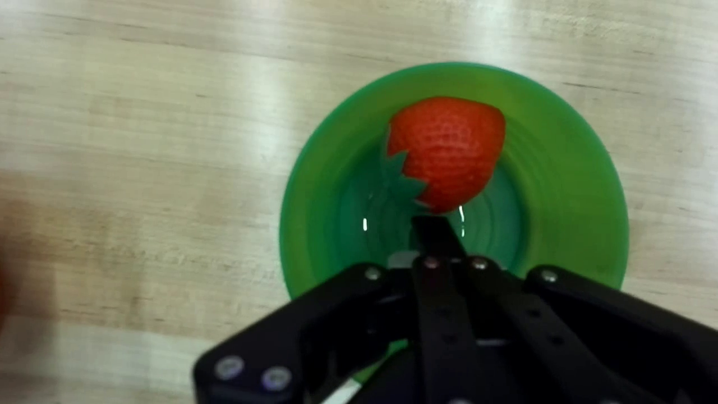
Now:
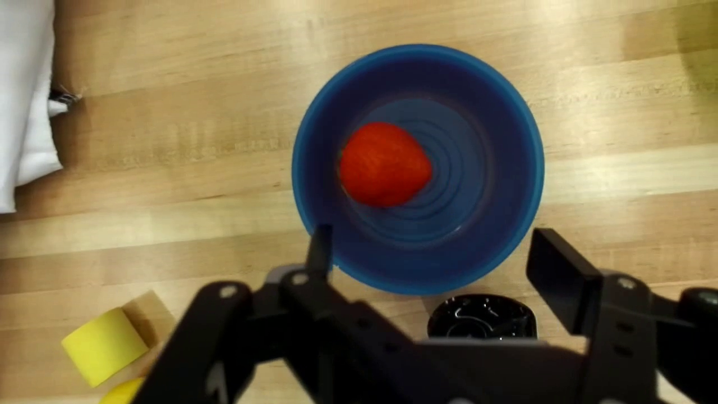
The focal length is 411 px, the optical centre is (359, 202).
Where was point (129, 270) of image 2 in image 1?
out of view
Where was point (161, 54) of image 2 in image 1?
out of view
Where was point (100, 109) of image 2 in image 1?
out of view
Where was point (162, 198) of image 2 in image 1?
out of view
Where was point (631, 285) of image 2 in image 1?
on the gripper
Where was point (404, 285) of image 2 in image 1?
moved
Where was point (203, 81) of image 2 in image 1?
out of view
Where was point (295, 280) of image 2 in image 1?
on the gripper
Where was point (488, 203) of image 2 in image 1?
moved
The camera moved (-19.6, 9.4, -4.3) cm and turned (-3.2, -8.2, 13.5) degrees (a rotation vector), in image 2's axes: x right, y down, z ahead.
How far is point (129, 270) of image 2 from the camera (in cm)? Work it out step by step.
In image 1: out of view, so can't triangulate
Depth ≈ 29.7 cm
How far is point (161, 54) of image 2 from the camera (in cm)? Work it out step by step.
In image 1: out of view, so can't triangulate
Depth ≈ 27.7 cm
